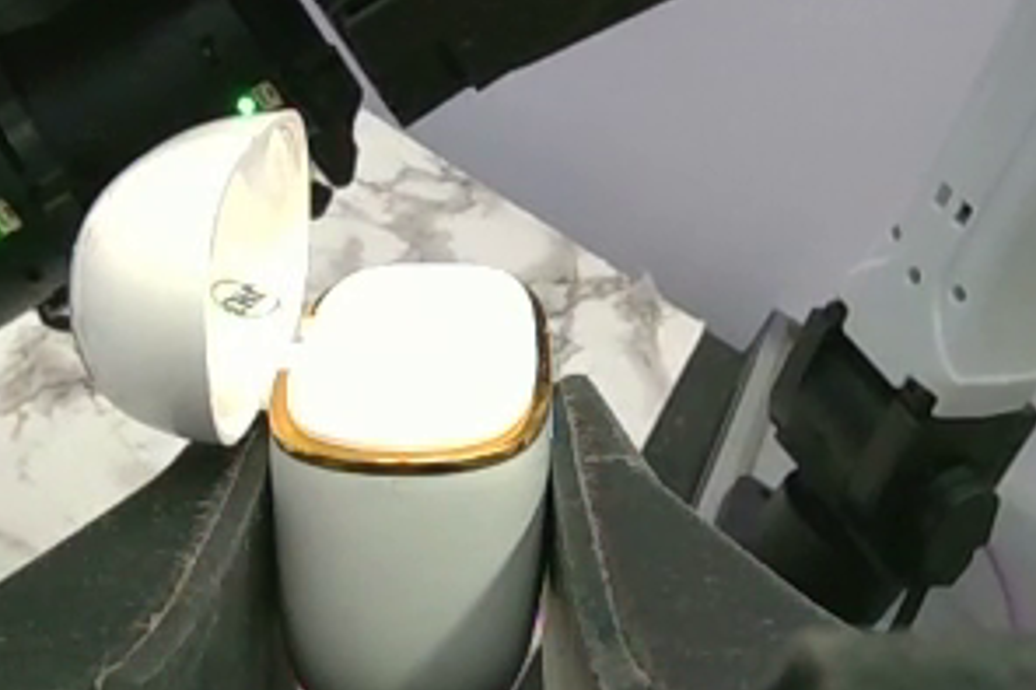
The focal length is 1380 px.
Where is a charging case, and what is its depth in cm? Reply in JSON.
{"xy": [400, 397], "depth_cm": 10.4}
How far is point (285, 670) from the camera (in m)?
0.116
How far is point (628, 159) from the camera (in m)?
0.842
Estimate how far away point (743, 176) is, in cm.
82.1
